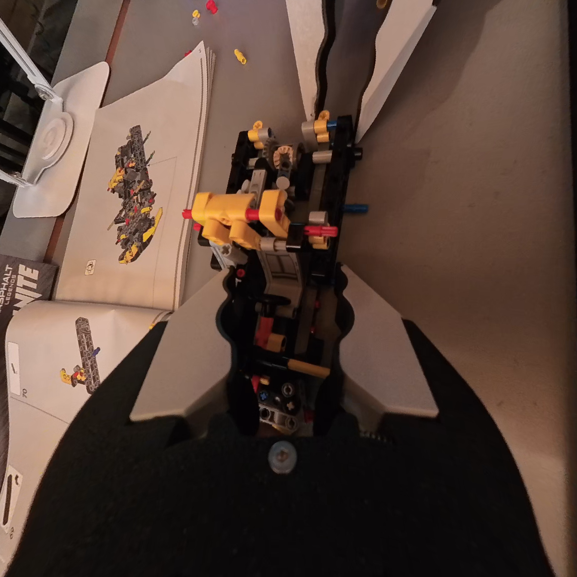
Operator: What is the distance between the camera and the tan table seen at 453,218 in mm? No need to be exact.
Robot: 135mm or so.
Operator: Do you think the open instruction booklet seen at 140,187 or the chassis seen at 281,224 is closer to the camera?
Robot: It looks like the chassis is nearer.
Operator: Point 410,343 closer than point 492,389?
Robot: Yes
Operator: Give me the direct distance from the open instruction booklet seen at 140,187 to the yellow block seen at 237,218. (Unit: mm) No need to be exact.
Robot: About 203mm apart.
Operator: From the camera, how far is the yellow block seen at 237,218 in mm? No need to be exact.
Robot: I'd say 114mm.
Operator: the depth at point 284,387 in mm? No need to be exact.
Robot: 126mm.
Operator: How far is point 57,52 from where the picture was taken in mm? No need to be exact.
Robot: 2287mm.
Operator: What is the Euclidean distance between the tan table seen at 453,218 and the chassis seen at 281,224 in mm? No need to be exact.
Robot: Approximately 98mm.
